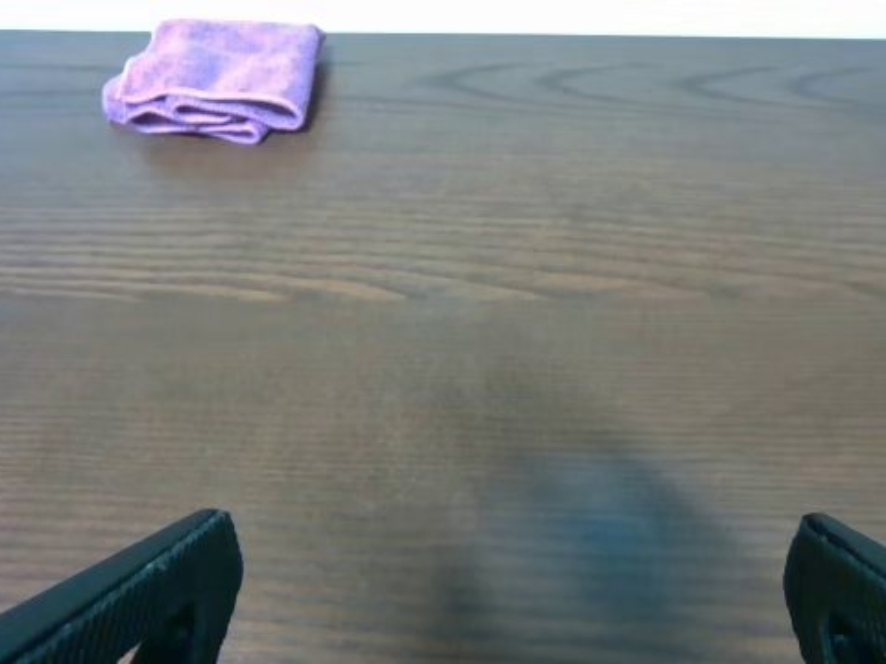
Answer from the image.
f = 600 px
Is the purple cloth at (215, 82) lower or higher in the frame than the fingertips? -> higher
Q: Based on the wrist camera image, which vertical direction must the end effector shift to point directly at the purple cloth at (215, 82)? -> up
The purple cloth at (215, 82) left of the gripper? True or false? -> true
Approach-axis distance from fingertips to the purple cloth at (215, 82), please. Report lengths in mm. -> ~364 mm
